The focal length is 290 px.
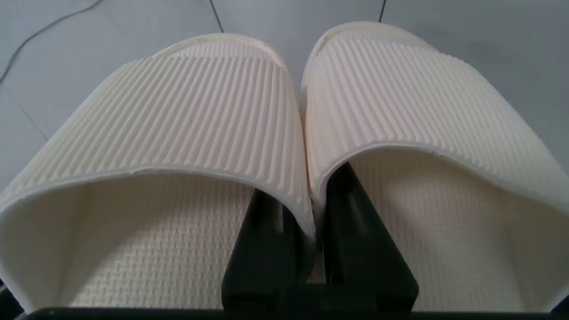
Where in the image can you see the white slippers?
[204, 141]

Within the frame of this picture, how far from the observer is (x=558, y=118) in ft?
0.992

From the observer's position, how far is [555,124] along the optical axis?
30.1 cm
